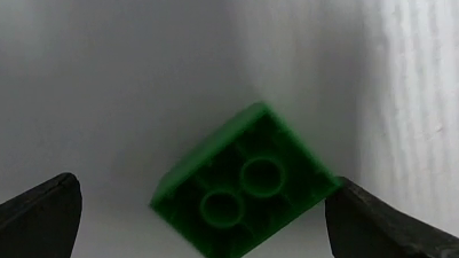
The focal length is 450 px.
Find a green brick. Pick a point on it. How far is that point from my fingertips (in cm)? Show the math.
Where the fingertips would meet: pixel (200, 185), depth ~ 14.9 cm
Green brick: pixel (252, 177), depth ~ 13.1 cm
Ahead = object depth - fingertip depth = 13.1 - 14.9 = -1.8 cm
Right of the fingertips ~ 1.6 cm
Down from the fingertips ~ -0.5 cm
Total distance = sqrt(ahead**2 + right**2 + down**2) = sqrt((-1.8)**2 + 1.6**2 + (-0.5)**2) = 2.5 cm
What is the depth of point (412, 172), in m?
0.145
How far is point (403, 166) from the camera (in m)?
0.145
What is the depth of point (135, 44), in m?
0.140
